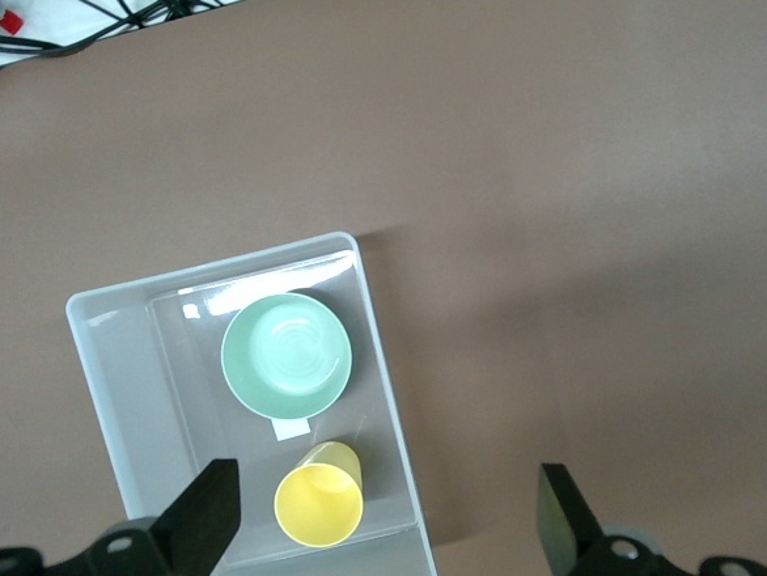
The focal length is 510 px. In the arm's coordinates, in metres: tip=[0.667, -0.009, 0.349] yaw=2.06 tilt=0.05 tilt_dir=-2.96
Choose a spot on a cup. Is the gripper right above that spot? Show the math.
Cup: pixel (318, 502)
Going straight down, the gripper lands at: (408, 346)
Offset right in the picture ≈ -0.089 m
Offset up in the picture ≈ -0.144 m
Picture right, in the arm's axes = (cos(yaw), sin(yaw)) = (cos(2.06), sin(2.06)) = (-0.470, 0.883)
Picture up, in the arm's axes = (-sin(yaw), cos(yaw)) = (-0.883, -0.470)
Move = offset right × picture right + offset up × picture up = -0.089 × (-0.470, 0.883) + (-0.144) × (-0.883, -0.470) = (0.169, -0.011) m
Target = tip + move = (0.667, -0.009) + (0.169, -0.011) = (0.836, -0.020) m
Distance to move = √(0.169² + (-0.011)²) = 0.169 m
Lined up (within 0.02 m)? 0.169 ≥ 0.02, so no
